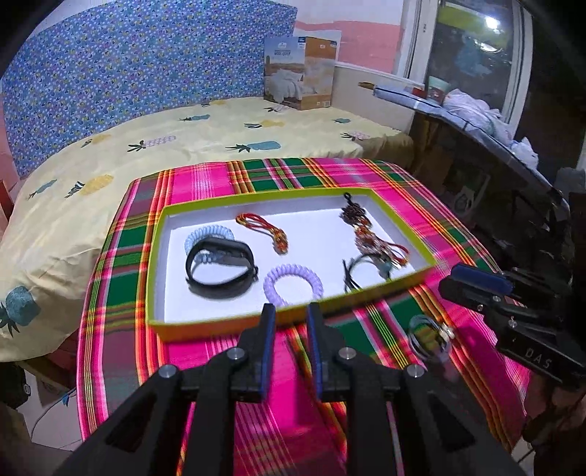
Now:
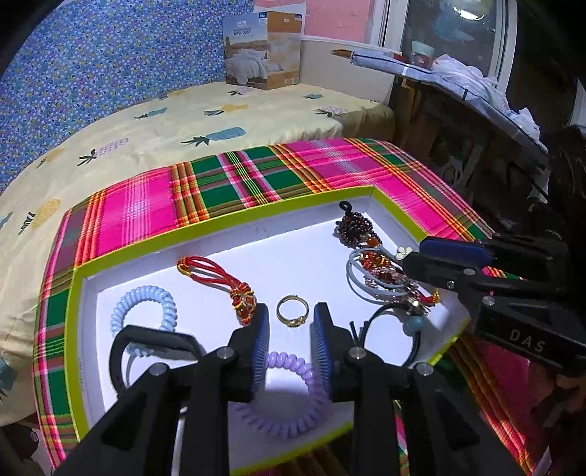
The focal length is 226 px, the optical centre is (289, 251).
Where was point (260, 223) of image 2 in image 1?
[293, 201]
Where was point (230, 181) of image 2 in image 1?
[272, 177]
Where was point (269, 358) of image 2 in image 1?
[290, 268]
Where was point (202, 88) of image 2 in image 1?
[242, 100]
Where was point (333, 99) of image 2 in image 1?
[359, 125]
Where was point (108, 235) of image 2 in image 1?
[179, 197]
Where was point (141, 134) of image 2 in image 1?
[188, 135]
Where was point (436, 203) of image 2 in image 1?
[423, 210]
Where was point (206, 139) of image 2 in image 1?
[247, 148]
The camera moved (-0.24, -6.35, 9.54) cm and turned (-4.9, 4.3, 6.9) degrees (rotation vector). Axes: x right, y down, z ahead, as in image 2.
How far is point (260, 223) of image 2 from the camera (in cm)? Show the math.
Match in image 1: (293, 201)
Lens distortion: small
Without the rotation = (293, 201) rotated by (4.9, -4.3, -6.9) degrees = (269, 181)
Disparity in y = 181 - 223 = -42 px
Pixels from centre = 181 - 251 = -70 px
Depth = (focal length · move down - pixels from centre · move ahead) / disparity = (226 · (-6.35) - (-70) · 9.54) / (-42) = (-1435.1 - (-667.8)) / (-42) = -767.3 / (-42) = 18.3 cm
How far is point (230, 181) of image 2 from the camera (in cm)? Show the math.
Match in image 1: (272, 177)
Lens distortion: small
Without the rotation = (272, 177) rotated by (4.9, -4.3, -6.9) degrees = (244, 158)
Disparity in y = 158 - 181 = -23 px
Pixels from centre = 158 - 251 = -93 px
Depth = (focal length · move down - pixels from centre · move ahead) / disparity = (226 · (-6.35) - (-93) · 9.54) / (-23) = (-1435.1 - (-887.22)) / (-23) = -547.88 / (-23) = 23.8 cm
